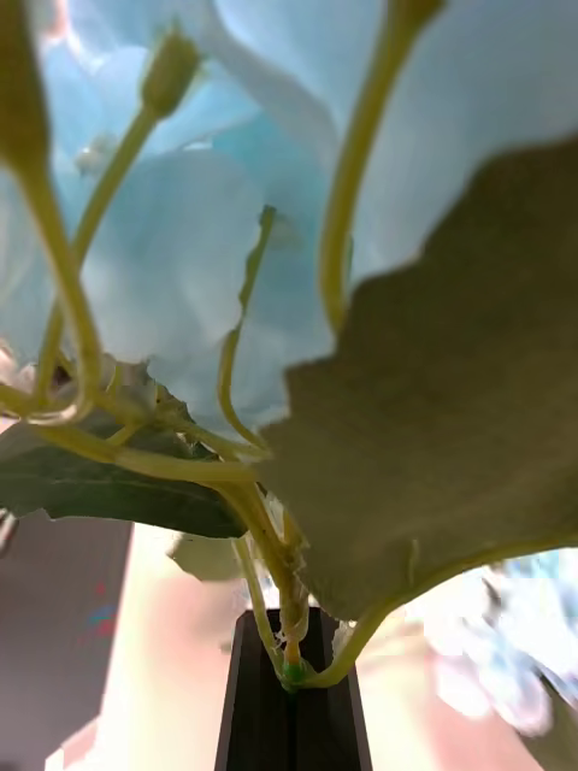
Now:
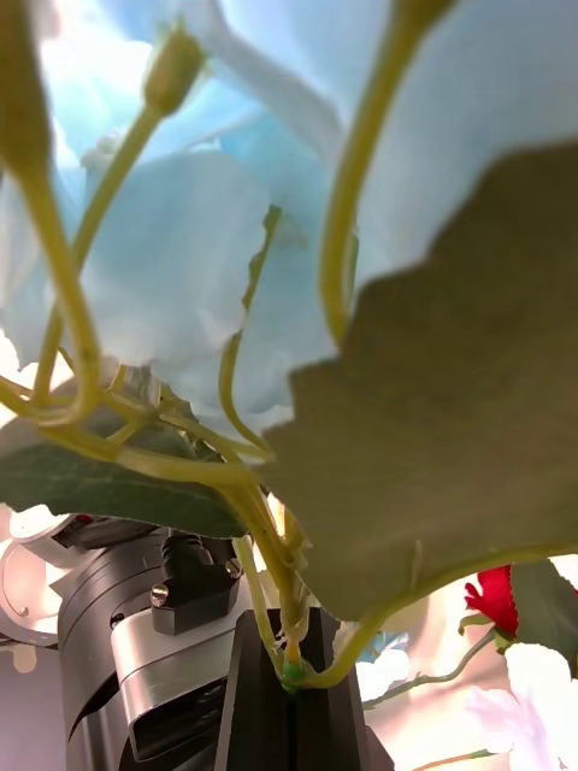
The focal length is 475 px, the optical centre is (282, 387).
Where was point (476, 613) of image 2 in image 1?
hidden
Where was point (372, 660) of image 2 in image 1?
hidden
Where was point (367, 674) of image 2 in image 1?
hidden
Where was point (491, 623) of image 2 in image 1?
hidden
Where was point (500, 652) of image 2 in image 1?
hidden
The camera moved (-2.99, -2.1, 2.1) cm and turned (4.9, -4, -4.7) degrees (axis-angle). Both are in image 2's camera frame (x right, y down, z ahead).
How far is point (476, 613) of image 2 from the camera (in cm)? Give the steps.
In image 1: hidden, so can't triangulate
Depth ≈ 43.2 cm
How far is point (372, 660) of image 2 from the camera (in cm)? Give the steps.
In image 1: hidden, so can't triangulate
Depth ≈ 44.6 cm
